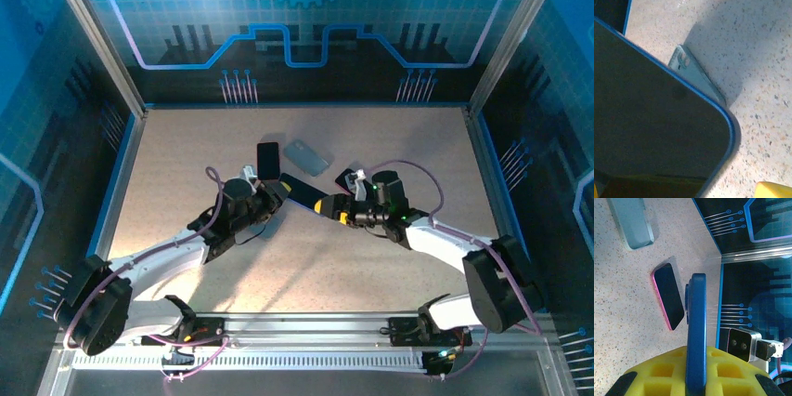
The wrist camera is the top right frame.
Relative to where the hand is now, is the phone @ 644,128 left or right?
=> Left.
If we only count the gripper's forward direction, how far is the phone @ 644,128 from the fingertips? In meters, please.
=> Approximately 0.007 m.
